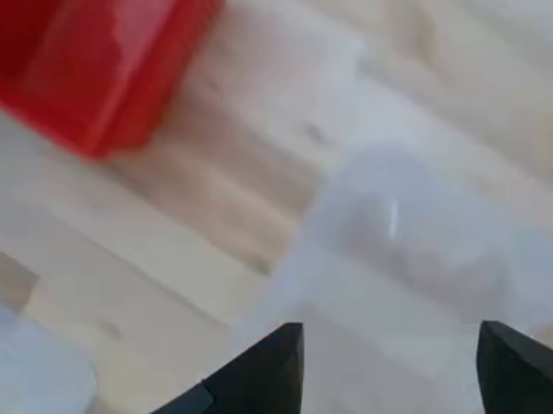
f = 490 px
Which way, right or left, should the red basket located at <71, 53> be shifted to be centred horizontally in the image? Right
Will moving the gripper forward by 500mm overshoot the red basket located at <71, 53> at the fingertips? Yep
